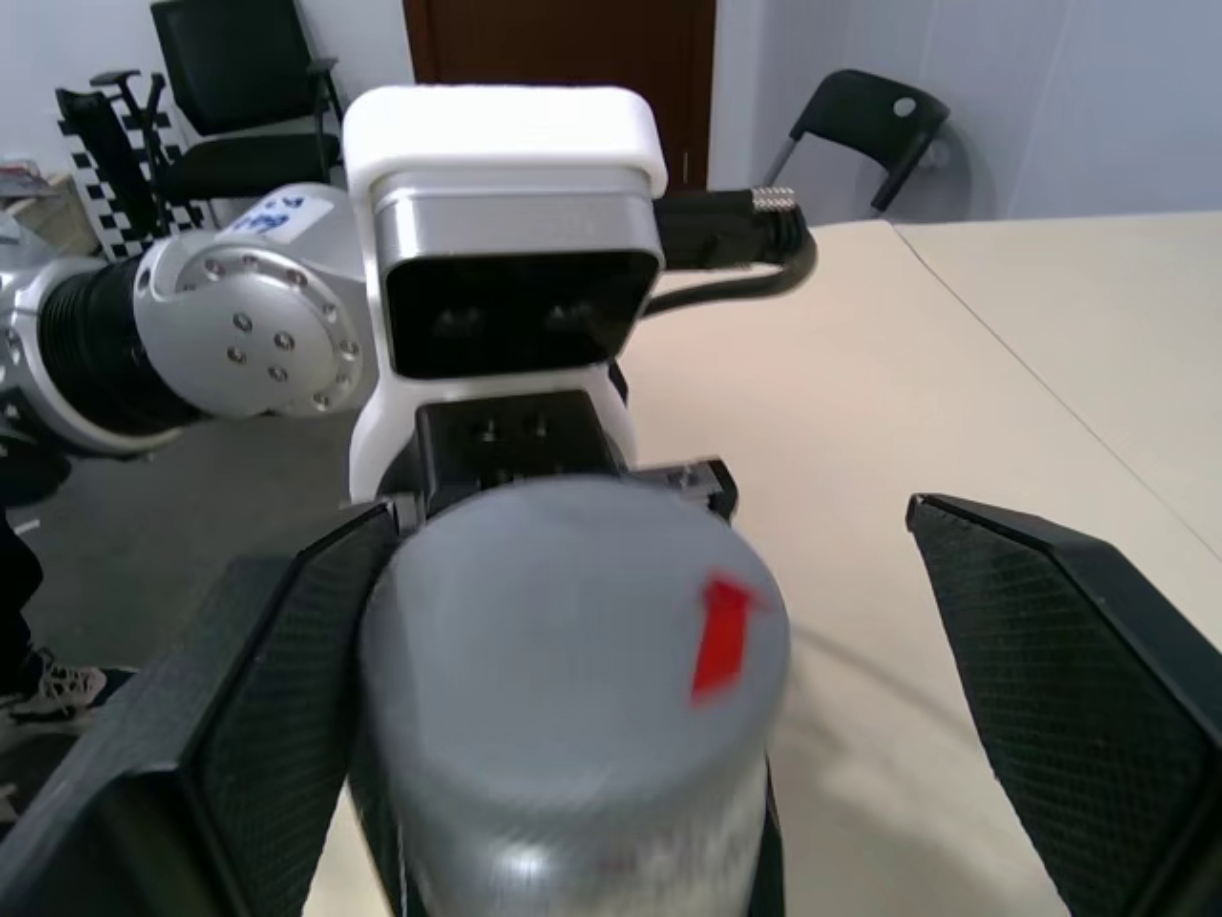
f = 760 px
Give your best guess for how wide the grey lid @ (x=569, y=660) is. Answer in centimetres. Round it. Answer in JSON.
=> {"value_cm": 5}
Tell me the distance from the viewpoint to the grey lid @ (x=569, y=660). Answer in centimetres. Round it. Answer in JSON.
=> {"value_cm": 8}
